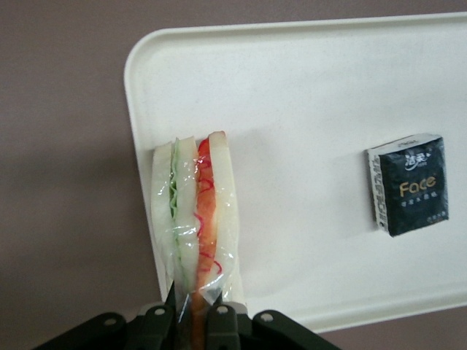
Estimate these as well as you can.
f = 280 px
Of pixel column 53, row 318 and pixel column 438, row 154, pixel column 438, row 154 is higher.
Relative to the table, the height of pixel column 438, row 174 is 1.1 inches.
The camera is 8.9 inches above the table.
